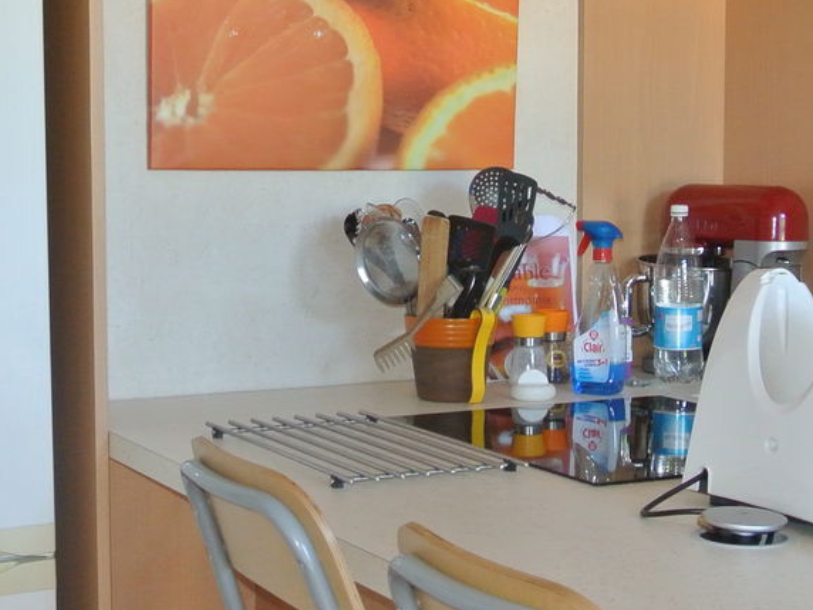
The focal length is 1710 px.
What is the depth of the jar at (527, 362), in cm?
287.3
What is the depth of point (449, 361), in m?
2.80
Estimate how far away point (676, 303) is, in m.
3.04
